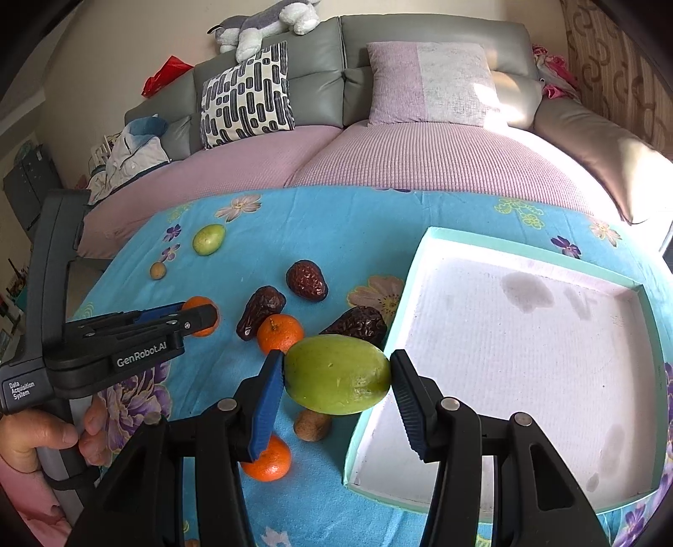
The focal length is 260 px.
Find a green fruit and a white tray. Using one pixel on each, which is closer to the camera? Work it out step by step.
Green fruit: pixel (335, 375), depth ≈ 10.1 cm
White tray: pixel (512, 327), depth ≈ 18.0 cm
Comparison: 10.1 < 18.0
Closer to the camera: green fruit
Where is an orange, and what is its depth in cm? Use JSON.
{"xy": [272, 466], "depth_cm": 13.1}
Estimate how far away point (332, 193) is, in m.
0.368
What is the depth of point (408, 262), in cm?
25.7
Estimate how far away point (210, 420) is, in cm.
6.6
